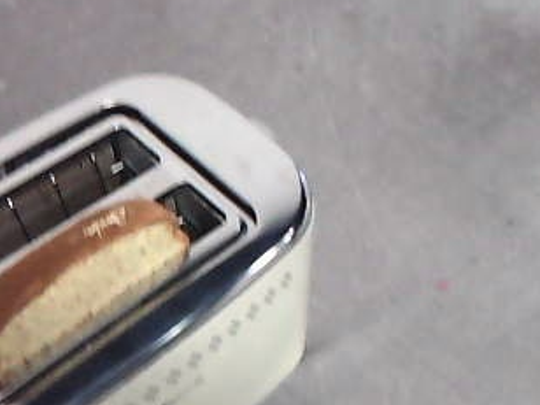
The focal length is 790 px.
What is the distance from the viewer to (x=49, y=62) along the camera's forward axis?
742 mm

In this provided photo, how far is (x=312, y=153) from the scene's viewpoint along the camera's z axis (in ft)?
2.246

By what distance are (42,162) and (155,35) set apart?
1.142ft

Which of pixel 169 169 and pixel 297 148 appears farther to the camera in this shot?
pixel 297 148

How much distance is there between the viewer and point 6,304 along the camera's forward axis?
1.116ft

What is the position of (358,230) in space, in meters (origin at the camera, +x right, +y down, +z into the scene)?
(0.071, 0.022, 0.636)

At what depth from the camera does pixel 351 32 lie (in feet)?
2.562

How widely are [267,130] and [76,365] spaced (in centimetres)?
36.7

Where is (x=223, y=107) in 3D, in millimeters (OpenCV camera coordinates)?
(-26, -54, 470)

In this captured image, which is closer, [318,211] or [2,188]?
[2,188]

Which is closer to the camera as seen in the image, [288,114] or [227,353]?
[227,353]

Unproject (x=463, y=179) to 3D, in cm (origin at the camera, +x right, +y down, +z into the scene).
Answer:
(16.4, -2.0, 66.7)

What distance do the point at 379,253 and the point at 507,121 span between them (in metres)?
0.191

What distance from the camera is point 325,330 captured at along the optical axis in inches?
22.82

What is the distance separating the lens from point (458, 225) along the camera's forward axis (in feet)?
2.092

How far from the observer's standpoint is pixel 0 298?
0.339 metres

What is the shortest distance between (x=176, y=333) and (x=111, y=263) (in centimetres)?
4.5

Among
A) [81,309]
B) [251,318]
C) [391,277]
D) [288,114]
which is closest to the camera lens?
[81,309]

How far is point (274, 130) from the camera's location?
701mm

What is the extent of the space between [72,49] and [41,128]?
12.30 inches

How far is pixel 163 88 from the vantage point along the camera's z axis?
18.82 inches

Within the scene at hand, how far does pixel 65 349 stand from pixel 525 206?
0.416 metres

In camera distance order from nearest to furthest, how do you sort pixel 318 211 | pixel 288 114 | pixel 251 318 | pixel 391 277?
pixel 251 318 < pixel 391 277 < pixel 318 211 < pixel 288 114
